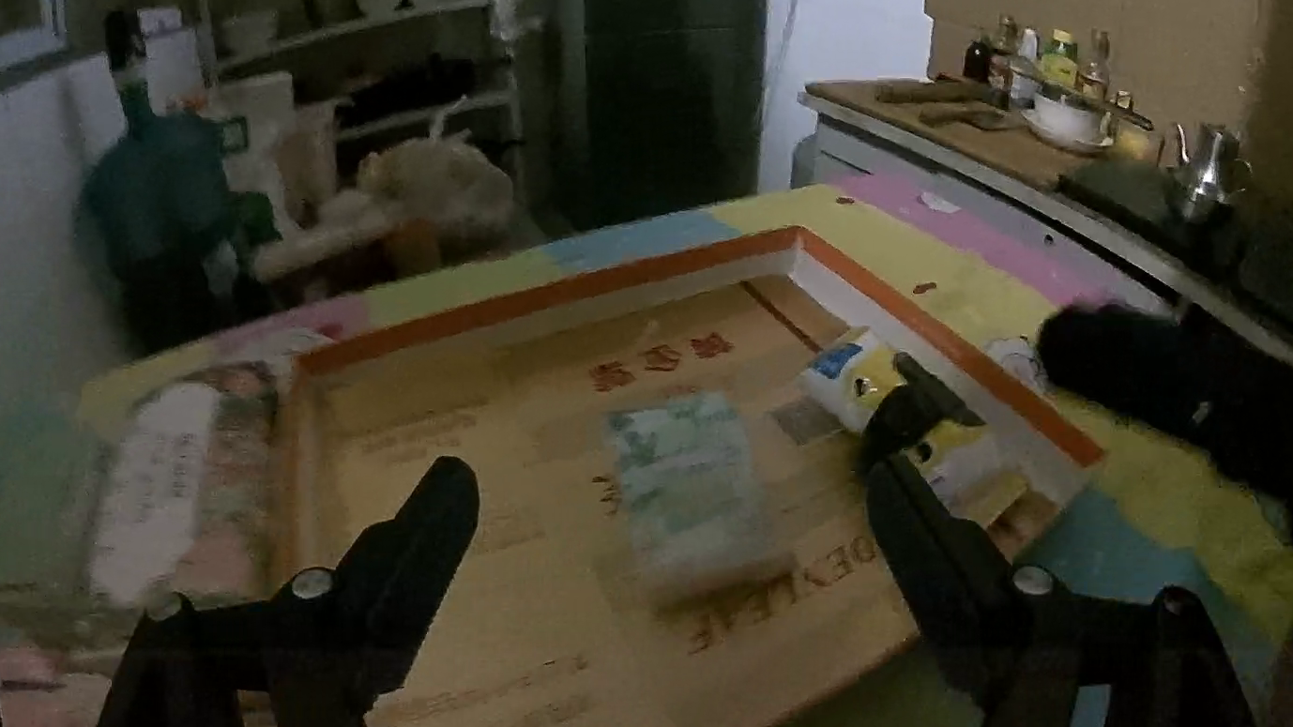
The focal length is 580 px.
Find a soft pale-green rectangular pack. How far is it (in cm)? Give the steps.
Position in the image: (688, 482)
Edge pixels: (622, 516), (760, 479)
Apparent size = sqrt((760 - 622)**2 + (516 - 479)**2) = 143 px
Actual size ~ 4.9 cm
Distance = focal length * actual size / apparent size = 580 * 4.9 / 143 = 19.9 cm
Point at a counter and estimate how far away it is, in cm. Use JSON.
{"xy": [982, 143], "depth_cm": 85.7}
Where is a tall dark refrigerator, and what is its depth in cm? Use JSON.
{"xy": [660, 27], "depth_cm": 172.4}
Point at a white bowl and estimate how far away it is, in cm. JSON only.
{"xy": [1072, 116], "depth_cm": 82.5}
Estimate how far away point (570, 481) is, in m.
0.223
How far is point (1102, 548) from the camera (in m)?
0.179
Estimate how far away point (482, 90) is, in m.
1.773
